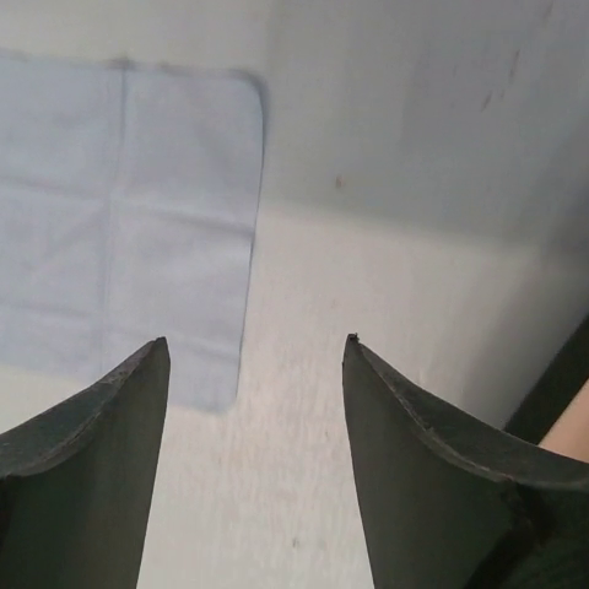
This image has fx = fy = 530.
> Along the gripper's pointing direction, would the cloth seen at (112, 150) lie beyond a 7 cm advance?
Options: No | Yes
Yes
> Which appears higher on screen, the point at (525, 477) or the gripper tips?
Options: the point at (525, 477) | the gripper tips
the gripper tips
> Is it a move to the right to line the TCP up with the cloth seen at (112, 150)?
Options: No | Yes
No
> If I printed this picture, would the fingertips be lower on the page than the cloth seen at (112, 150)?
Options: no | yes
yes
